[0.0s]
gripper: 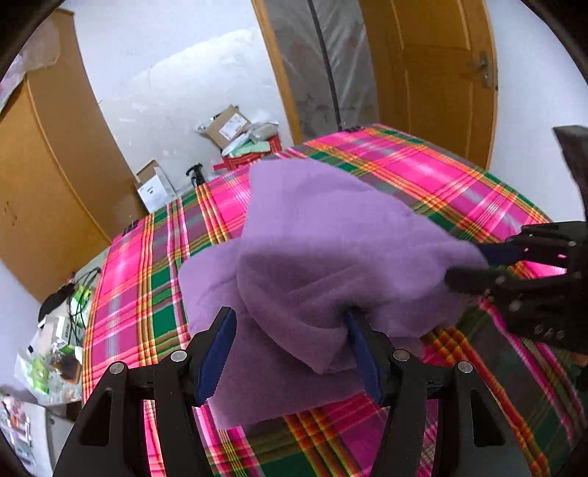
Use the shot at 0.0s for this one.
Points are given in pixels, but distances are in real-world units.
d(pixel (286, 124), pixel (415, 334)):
1306 mm.
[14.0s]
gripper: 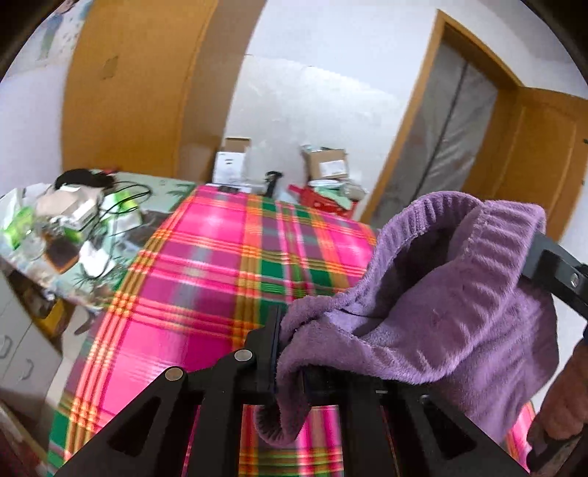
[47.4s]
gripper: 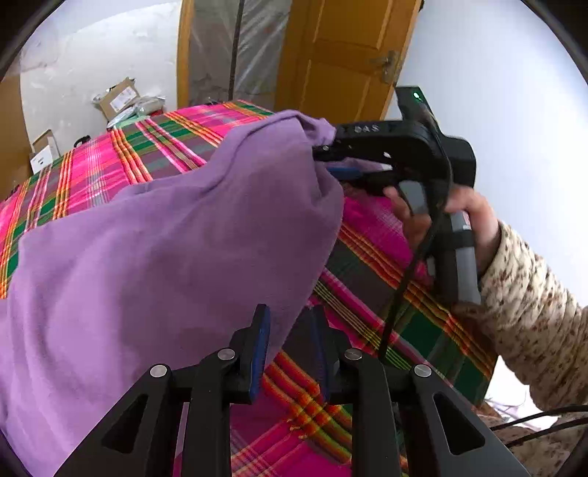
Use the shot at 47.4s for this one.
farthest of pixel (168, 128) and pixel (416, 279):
Pixel (168, 128).
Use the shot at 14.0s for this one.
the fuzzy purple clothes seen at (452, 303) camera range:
73 mm.
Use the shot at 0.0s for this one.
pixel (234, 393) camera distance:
114 mm.
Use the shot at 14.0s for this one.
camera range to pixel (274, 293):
290 mm.
